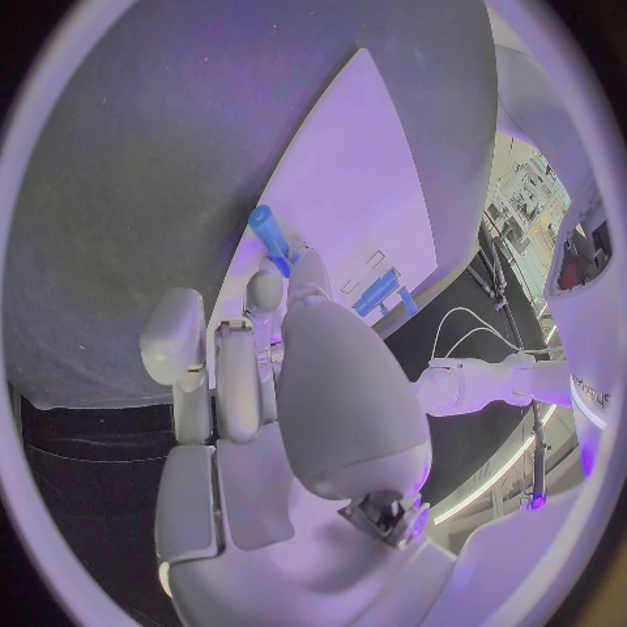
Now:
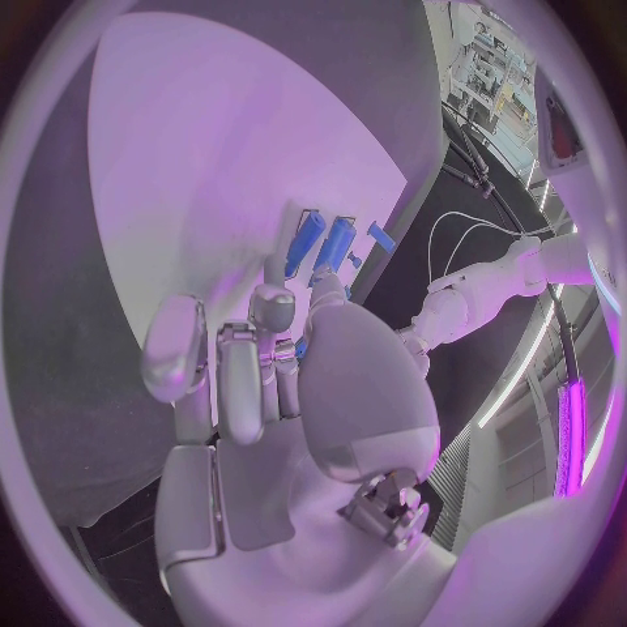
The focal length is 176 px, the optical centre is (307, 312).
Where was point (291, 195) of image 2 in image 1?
[374, 236]
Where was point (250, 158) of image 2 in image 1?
[368, 201]
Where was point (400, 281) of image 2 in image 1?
[403, 350]
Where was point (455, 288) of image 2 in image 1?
[452, 371]
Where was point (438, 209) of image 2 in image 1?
[454, 301]
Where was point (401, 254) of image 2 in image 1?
[411, 326]
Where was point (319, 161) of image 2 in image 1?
[396, 224]
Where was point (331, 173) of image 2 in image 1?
[398, 235]
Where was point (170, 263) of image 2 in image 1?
[297, 228]
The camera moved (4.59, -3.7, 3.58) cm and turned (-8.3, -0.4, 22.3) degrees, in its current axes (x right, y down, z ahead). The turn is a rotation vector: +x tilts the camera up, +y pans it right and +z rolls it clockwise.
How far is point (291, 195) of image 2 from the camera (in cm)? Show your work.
Match in image 1: (374, 236)
Lens distortion: too large to triangulate
Depth by eye ≈ 11.3 cm
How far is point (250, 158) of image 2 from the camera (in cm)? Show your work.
Match in image 1: (368, 201)
Lens distortion: too large to triangulate
Depth by eye ≈ 7.6 cm
